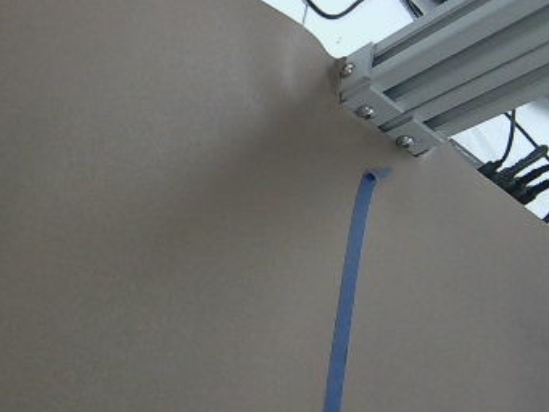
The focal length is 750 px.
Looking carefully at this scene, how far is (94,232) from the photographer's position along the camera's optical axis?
294 mm

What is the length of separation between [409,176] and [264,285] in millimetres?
137

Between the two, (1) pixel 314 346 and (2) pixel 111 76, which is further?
(1) pixel 314 346

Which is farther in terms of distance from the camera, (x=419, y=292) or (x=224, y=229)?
(x=419, y=292)

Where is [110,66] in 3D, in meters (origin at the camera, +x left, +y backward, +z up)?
(0.072, -0.323, 0.061)

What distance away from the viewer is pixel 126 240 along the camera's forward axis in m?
0.303

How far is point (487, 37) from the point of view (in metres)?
0.362

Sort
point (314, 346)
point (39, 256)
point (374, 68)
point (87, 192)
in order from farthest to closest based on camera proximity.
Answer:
1. point (374, 68)
2. point (314, 346)
3. point (87, 192)
4. point (39, 256)

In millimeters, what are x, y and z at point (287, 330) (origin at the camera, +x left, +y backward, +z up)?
(-5, -346, -56)

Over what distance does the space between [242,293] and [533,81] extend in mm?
178

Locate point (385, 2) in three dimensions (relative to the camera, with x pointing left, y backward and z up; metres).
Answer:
(-0.101, -0.681, 0.185)

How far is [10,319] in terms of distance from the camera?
0.262 metres

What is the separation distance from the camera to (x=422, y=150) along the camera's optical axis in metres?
0.440

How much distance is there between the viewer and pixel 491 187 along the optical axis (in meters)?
0.494

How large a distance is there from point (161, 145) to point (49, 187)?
0.060 m

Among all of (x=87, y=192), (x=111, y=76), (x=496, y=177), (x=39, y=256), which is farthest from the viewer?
(x=496, y=177)

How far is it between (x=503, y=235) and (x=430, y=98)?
5.14 inches

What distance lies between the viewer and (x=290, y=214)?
36.9 cm

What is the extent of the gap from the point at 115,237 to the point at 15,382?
0.069 metres

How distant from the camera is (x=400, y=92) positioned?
0.404m

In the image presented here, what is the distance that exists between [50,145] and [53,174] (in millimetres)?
12

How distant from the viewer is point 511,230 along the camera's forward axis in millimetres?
495
